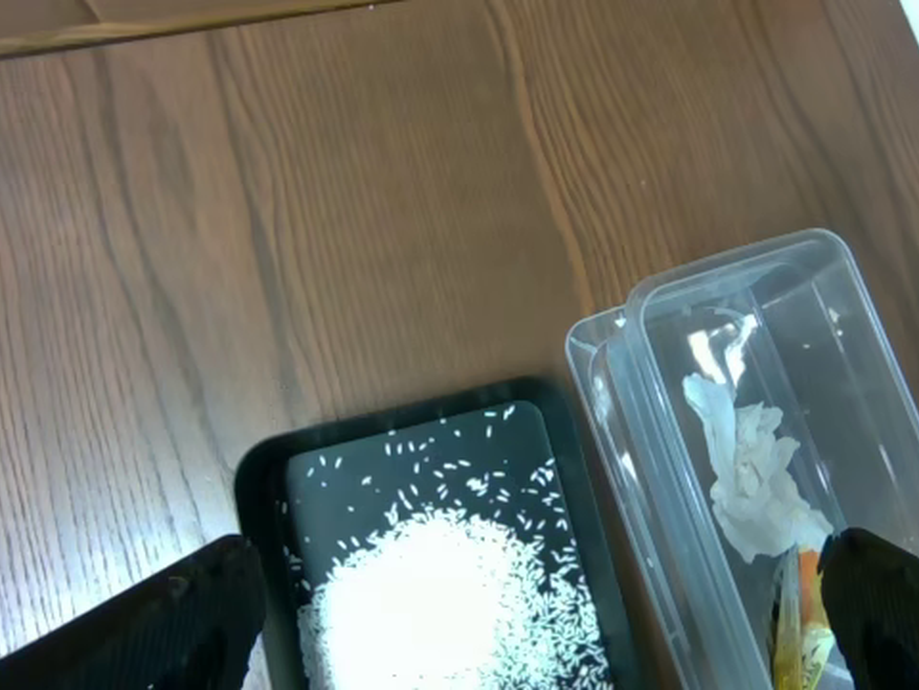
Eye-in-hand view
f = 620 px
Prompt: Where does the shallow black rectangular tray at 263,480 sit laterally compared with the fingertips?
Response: 0.161 metres left

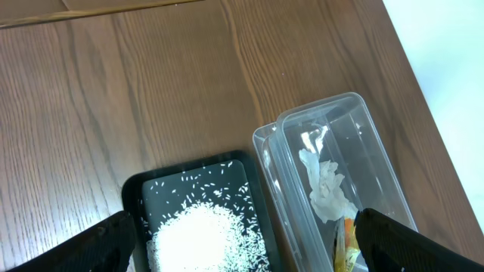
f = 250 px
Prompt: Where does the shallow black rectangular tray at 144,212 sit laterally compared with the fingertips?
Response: 0.145 metres left

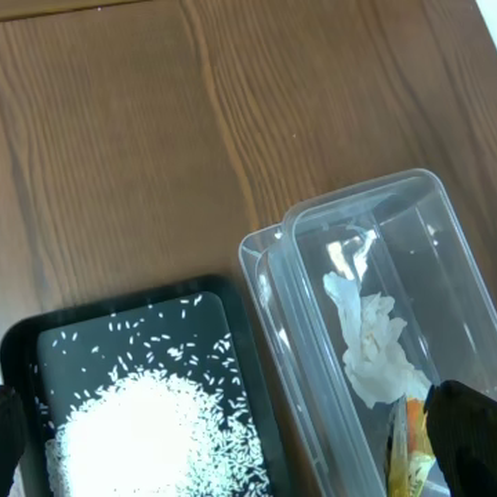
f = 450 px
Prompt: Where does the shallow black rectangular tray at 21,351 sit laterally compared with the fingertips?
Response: 0.161 metres left

